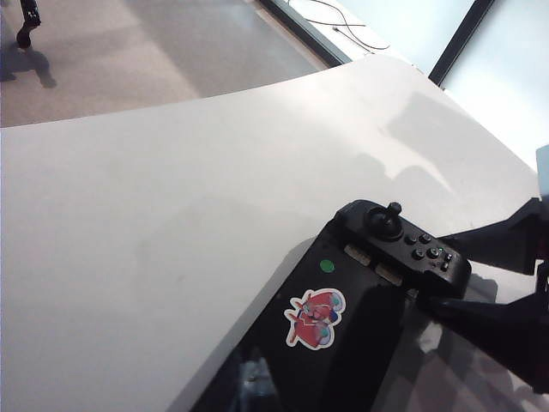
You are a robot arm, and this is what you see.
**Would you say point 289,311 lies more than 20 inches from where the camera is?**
No

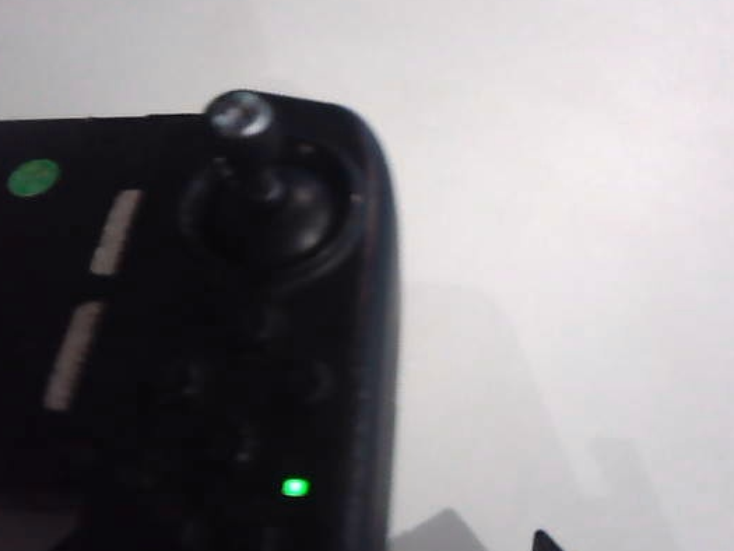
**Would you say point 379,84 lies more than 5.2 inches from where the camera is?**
Yes

